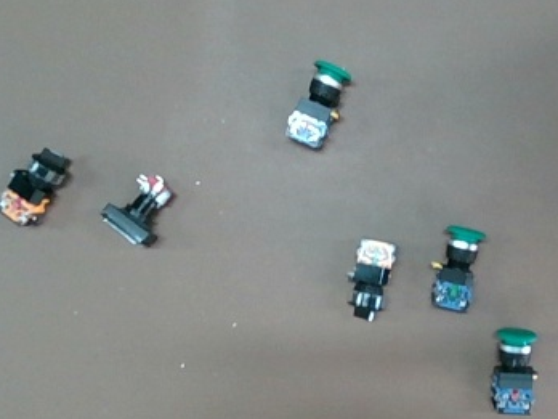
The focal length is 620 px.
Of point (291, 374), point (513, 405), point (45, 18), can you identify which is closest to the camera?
point (513, 405)

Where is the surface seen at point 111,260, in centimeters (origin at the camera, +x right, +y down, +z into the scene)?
(-16.5, 5.2, 63.7)

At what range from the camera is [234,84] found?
0.621 meters

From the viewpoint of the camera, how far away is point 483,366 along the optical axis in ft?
1.890

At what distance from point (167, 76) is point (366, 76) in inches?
7.67

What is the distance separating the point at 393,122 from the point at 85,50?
0.312m

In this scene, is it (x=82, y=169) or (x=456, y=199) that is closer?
(x=456, y=199)

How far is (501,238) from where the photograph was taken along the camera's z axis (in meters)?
0.576

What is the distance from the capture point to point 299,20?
612 mm

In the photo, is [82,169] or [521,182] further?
[82,169]

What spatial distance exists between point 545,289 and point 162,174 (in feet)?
1.278

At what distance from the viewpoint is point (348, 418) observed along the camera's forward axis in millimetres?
596

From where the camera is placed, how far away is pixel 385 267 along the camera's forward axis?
0.571m

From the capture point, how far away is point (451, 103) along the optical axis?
58.7 cm

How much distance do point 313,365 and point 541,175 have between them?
286 millimetres

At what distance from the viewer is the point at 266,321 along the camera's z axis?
61.0cm

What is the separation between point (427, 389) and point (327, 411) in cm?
10.0

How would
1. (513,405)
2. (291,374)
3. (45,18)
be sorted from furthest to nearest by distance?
(45,18) → (291,374) → (513,405)

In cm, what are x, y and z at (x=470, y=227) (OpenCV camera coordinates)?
(18.4, 1.7, 58.1)

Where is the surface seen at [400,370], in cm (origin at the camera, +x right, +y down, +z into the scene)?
(11.8, 15.7, 58.9)

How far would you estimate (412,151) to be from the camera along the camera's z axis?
592 mm

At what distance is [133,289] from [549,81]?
45.2cm
